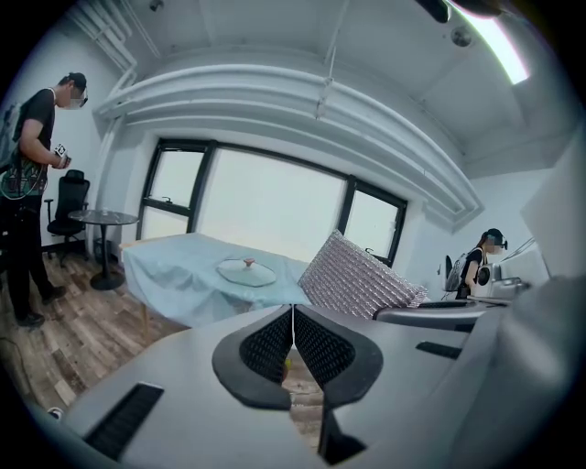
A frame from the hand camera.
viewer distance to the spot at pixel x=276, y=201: 5.1 ft
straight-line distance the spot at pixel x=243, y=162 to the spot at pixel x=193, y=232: 3.4 ft
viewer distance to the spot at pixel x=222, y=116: 3.5 ft
